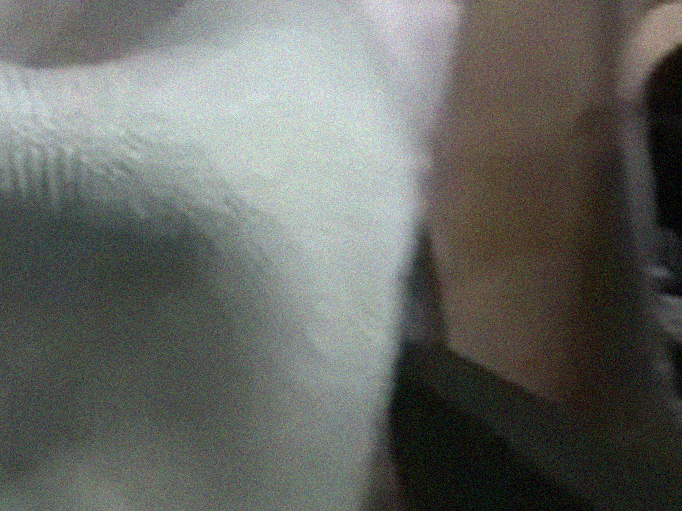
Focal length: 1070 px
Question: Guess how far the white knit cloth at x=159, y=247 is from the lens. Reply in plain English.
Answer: 102 mm.

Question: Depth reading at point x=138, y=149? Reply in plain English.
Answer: The depth is 97 mm.

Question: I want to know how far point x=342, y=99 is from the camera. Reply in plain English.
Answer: That's 109 mm.

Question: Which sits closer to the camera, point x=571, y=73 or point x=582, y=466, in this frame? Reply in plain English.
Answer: Point x=582, y=466 is nearer.

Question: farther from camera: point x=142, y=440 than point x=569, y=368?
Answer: no

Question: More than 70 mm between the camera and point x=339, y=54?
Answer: yes

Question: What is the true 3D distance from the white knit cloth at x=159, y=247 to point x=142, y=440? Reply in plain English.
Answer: Best guess: 24 mm.

